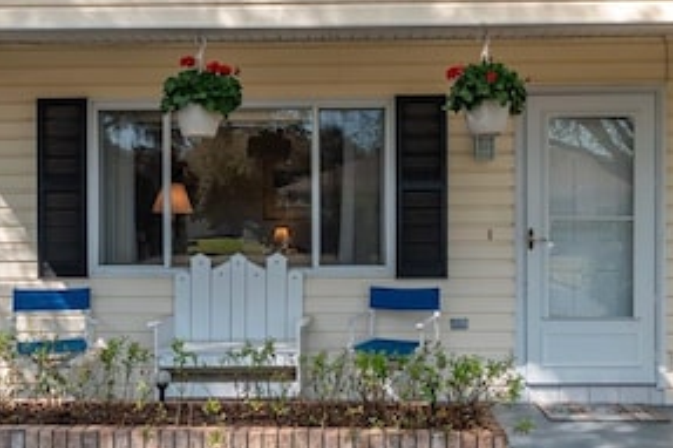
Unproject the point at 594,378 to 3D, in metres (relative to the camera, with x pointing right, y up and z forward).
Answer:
(1.89, -1.14, 5.79)

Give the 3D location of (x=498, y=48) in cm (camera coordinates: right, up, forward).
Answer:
(119, 130, 576)

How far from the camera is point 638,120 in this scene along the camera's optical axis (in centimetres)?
580

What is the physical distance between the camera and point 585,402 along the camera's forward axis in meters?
5.69

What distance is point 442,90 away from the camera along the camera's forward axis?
5.70m

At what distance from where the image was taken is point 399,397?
3.92 meters

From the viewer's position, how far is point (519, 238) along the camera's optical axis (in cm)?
579

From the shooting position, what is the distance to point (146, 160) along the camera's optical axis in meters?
5.87

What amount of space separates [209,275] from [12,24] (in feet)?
7.42

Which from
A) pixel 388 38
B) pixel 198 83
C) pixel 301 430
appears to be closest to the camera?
pixel 301 430

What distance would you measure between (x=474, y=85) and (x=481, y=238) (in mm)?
1585

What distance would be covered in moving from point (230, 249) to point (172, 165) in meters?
0.77

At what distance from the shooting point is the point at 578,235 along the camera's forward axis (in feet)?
19.3

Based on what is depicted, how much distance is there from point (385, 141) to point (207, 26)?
204cm

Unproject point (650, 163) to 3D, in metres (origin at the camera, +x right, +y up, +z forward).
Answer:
(2.32, 0.45, 5.81)

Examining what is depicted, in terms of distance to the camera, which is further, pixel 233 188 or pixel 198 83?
pixel 233 188

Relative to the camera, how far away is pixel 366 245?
5853 mm

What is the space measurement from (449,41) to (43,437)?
3802mm

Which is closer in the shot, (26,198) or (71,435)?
(71,435)

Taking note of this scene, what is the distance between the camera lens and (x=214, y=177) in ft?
19.2

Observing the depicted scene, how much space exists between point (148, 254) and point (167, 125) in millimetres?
982

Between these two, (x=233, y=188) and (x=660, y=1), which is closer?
(x=660, y=1)

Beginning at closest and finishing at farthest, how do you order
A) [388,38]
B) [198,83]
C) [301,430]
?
1. [301,430]
2. [198,83]
3. [388,38]
